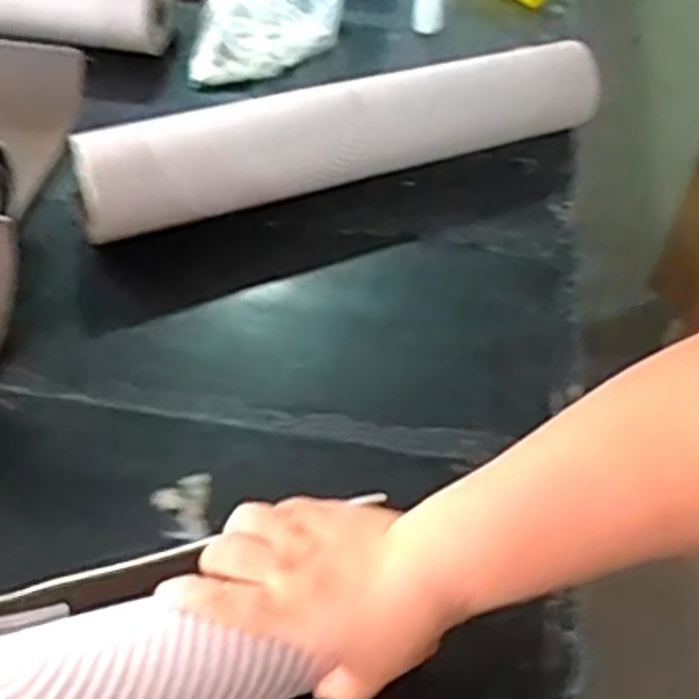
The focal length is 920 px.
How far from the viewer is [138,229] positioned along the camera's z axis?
0.84m

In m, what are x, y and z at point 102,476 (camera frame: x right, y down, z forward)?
(-0.180, 0.092, 0.665)

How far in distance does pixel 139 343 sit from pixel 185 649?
0.32 meters

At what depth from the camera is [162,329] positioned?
754 millimetres

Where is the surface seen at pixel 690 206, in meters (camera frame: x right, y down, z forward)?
(0.630, -0.264, 1.723)

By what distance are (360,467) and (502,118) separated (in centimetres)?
43.8

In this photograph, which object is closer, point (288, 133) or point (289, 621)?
point (289, 621)

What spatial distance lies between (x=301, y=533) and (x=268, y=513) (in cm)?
2.7

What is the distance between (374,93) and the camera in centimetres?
88.1

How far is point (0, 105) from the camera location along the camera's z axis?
1004mm

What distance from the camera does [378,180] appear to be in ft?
2.98

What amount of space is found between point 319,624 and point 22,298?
1.519 feet

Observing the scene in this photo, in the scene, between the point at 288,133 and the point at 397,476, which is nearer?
the point at 397,476

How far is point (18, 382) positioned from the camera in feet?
2.41

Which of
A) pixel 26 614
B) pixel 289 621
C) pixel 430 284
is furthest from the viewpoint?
pixel 430 284

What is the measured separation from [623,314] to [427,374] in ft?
4.78

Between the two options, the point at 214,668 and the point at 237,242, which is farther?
the point at 237,242

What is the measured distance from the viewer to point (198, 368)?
729 mm

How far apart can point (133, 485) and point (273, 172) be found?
349 mm

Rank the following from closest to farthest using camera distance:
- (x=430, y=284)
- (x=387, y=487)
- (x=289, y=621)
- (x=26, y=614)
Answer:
(x=289, y=621), (x=26, y=614), (x=387, y=487), (x=430, y=284)

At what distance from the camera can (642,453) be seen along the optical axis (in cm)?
41.9

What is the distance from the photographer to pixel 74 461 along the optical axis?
0.68m

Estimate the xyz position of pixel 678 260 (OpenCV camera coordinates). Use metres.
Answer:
(0.668, -0.180, 1.888)
